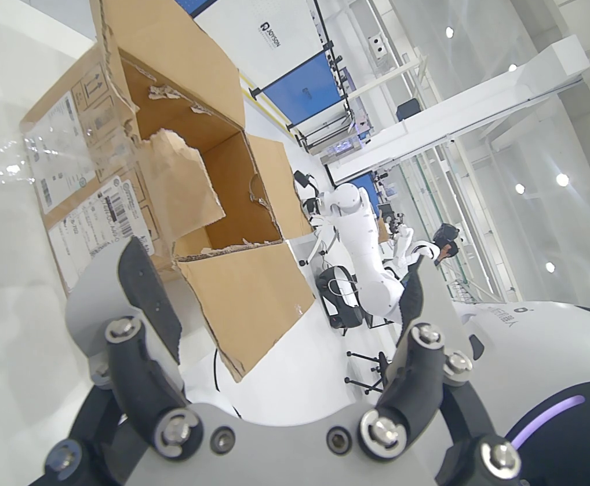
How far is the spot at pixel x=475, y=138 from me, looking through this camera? That's 6.04 m.
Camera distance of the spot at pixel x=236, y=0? It's about 2.24 m away.
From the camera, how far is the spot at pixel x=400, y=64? That's 5.73 m.
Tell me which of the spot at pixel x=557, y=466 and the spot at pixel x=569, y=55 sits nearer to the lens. The spot at pixel x=557, y=466 is closer to the camera.
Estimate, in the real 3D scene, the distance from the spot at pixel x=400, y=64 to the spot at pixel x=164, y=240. ~7.01 m
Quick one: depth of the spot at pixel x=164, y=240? Depth: 0.24 m.
